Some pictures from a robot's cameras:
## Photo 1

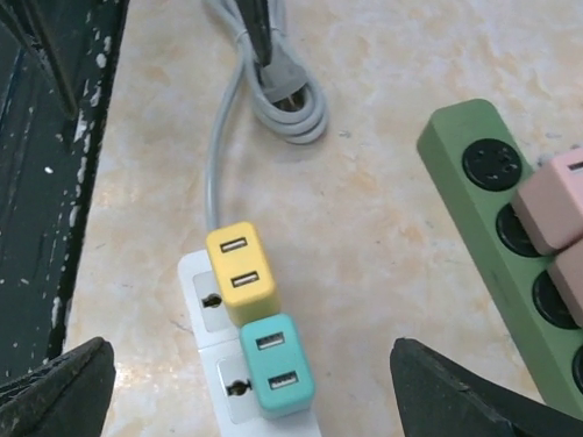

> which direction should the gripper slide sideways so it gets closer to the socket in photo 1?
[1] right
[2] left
[1] right
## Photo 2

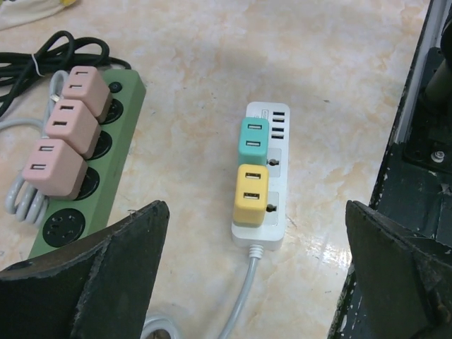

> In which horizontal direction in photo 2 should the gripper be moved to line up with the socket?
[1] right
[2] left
[2] left
